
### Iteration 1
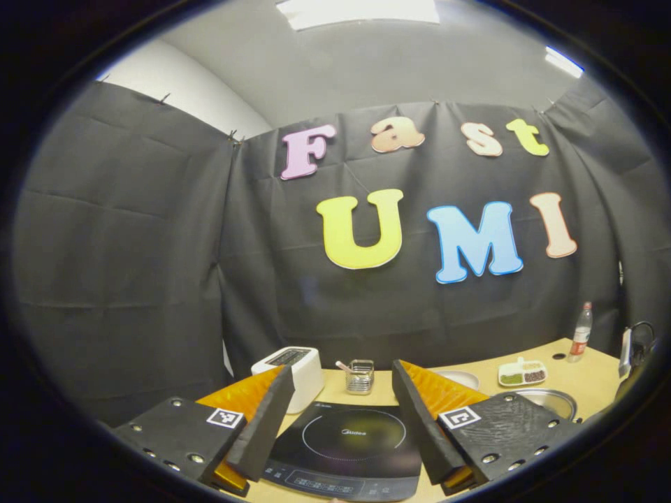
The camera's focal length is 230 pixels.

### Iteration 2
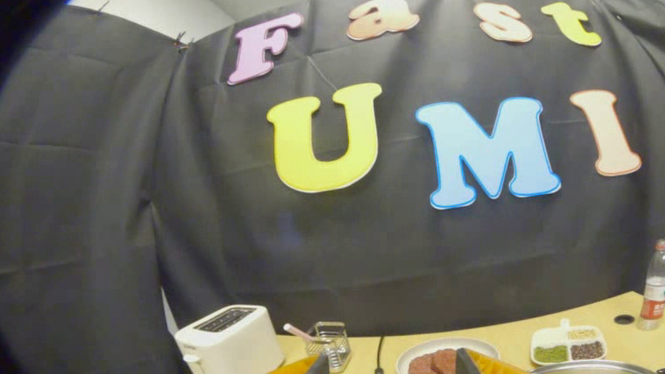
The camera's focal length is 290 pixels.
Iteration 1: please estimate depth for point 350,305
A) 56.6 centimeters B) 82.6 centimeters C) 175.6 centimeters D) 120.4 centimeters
B
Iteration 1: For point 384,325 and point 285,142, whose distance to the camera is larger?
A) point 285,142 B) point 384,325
A
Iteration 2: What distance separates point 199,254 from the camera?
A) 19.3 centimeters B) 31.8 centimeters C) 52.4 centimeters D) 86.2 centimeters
D
